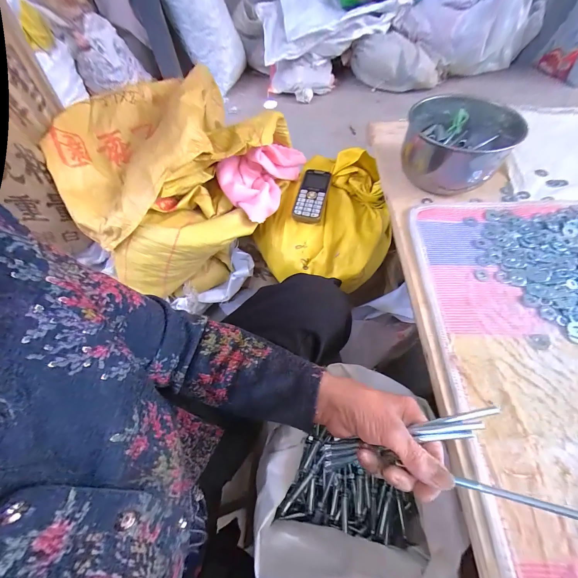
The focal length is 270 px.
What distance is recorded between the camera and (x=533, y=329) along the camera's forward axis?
32.6cm

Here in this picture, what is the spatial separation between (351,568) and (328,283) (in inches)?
13.53

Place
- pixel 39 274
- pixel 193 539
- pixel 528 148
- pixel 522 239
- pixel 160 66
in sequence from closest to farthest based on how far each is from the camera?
pixel 39 274
pixel 193 539
pixel 522 239
pixel 528 148
pixel 160 66

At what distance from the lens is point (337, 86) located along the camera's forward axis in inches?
64.43

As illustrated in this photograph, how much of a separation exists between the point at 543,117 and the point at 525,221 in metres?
0.336

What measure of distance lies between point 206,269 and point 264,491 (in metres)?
0.427

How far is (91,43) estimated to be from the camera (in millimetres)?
1266

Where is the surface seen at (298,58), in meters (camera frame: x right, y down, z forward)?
(0.050, -1.271, 1.465)

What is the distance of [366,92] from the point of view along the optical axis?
174.7 cm

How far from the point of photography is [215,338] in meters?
0.329

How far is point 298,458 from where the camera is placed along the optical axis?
1.249ft

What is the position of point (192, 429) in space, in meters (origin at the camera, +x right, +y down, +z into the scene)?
(-0.128, 0.187, 0.352)

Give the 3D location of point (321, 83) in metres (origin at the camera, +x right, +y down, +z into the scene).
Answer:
(0.197, -1.241, 1.605)

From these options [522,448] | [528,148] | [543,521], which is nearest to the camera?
[543,521]

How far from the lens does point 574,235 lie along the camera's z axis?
0.391 metres

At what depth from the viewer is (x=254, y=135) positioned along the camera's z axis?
0.467 m

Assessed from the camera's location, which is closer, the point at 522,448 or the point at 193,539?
the point at 522,448

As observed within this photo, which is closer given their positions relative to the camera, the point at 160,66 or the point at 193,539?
the point at 193,539

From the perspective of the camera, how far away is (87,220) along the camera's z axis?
1.503 feet

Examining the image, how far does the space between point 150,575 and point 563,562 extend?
0.330 m

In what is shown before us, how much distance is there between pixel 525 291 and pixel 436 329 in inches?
5.53

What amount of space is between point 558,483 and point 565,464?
0.067ft

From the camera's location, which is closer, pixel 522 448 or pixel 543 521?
pixel 543 521
